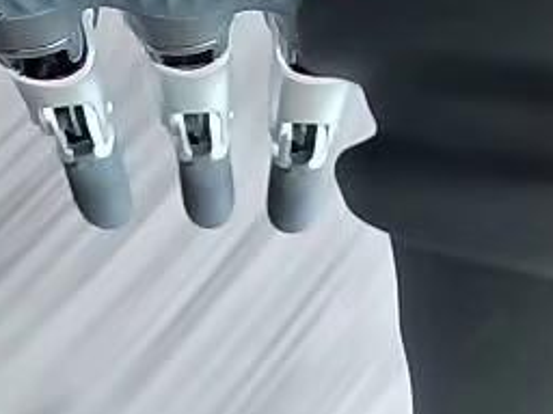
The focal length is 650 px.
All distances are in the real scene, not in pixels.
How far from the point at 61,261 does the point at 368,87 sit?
563 mm

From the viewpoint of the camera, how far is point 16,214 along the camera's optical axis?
1.889ft

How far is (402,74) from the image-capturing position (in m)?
0.068

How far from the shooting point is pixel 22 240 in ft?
1.888

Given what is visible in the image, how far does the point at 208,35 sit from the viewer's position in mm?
144

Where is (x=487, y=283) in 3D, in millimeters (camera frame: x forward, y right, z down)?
(68, 22, 8)

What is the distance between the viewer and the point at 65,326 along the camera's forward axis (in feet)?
1.929

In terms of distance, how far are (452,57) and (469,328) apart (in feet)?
0.092

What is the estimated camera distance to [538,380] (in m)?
0.066

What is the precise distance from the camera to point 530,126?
6.2 cm

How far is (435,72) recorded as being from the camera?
0.215ft

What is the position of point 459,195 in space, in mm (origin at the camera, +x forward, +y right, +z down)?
(66, 18, -1)

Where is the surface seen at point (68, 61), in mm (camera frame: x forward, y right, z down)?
(131, -39, -26)

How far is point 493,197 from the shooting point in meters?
0.064
